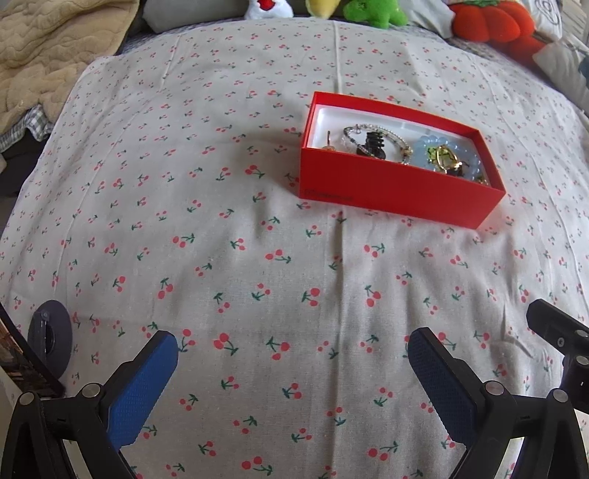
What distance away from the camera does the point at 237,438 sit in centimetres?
13.6

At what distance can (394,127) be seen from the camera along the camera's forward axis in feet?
0.78

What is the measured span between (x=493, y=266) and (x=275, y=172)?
0.22 metres

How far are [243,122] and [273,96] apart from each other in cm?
6.5

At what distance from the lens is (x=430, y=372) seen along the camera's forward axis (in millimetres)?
82

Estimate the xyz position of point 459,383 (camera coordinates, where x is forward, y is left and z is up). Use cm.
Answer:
(6.5, -5.1, -4.2)

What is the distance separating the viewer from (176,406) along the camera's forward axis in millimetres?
145

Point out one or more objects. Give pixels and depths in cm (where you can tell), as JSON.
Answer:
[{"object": "pale blue bead bracelet", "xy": [429, 146]}, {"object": "beaded bracelet", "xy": [394, 136]}, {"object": "gold ornament", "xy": [444, 157], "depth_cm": 21.1}, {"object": "cherry-print cloth", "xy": [220, 258], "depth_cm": 20.3}, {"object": "open red box", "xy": [399, 192], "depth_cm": 20.6}, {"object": "small gold ring", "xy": [328, 142]}]

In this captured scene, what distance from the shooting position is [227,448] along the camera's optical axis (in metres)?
0.13

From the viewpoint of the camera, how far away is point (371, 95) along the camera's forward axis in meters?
0.31

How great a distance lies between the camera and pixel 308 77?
0.34 m

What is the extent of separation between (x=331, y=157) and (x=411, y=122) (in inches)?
4.68

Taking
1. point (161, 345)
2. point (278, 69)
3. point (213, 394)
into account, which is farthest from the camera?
point (278, 69)

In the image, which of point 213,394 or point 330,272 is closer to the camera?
point 213,394

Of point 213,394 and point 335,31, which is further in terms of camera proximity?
point 335,31

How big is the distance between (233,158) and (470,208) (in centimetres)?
22.9

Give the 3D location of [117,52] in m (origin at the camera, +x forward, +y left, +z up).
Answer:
(0.510, 0.529, 0.584)

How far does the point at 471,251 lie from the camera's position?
0.21 m
